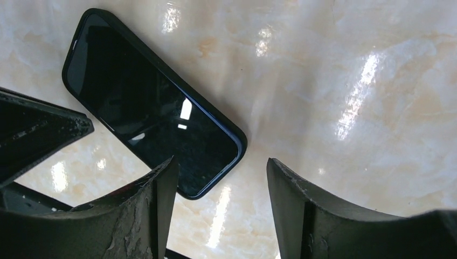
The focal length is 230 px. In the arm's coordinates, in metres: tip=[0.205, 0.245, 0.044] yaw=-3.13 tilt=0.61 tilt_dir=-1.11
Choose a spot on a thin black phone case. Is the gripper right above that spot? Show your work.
Thin black phone case: at (110, 18)
Going straight down, the gripper lands at: (231, 150)
Offset right in the picture ~ -0.088 m
Offset up in the picture ~ 0.089 m
Picture right, in the arm's axes = (cos(yaw), sin(yaw)) = (cos(-3.13), sin(-3.13)) = (-1.000, -0.012)
Picture up, in the arm's axes = (-sin(yaw), cos(yaw)) = (0.012, -1.000)
Move = offset right * picture right + offset up * picture up = -0.088 * (-1.000, -0.012) + 0.089 * (0.012, -1.000) = (0.089, -0.088) m
Target = tip + move = (0.205, 0.245) + (0.089, -0.088) = (0.294, 0.157) m
Distance to move = sqrt(0.089**2 + (-0.088)**2) = 0.125 m
Lined up (within 0.02 m)? 0.125 >= 0.02, so no
